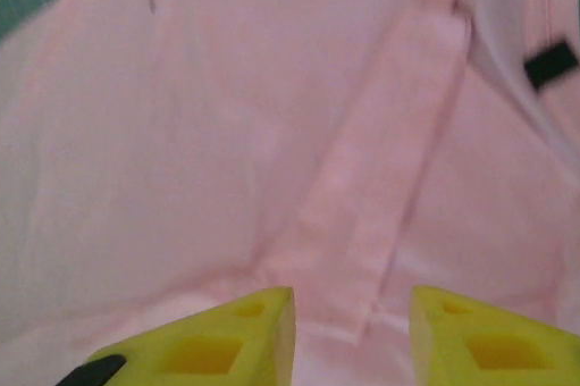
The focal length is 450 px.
Operator: Would the gripper have to move left or right to meet the pink cloth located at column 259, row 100? Use a full sentence.
Robot: For alignment with the pink cloth, the direction of travel is left.
